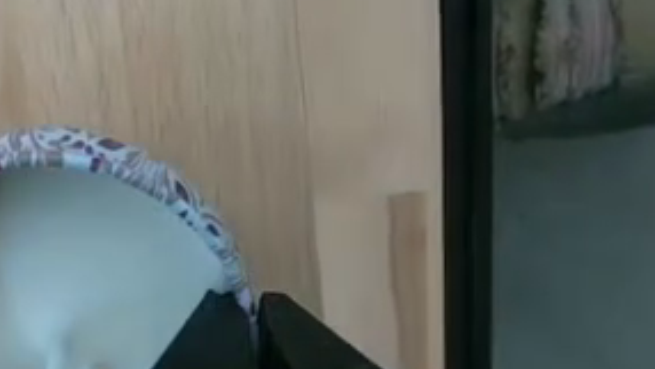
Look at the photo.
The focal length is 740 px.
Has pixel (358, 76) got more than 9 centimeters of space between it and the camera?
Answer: yes
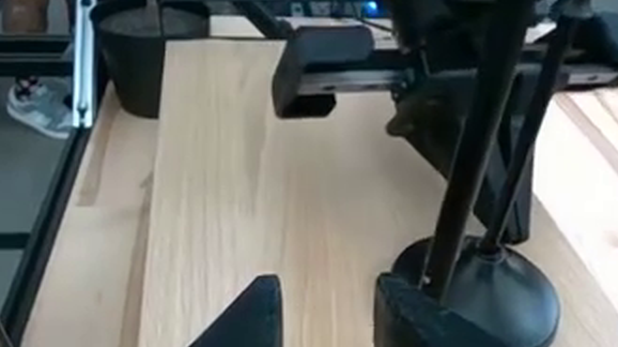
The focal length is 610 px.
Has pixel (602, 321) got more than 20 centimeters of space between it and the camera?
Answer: yes
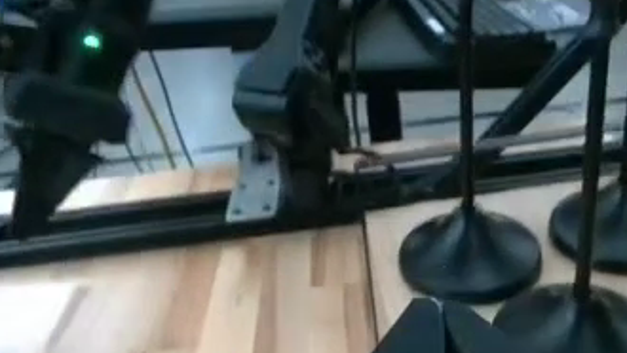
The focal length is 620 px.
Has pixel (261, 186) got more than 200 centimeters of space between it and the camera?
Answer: no
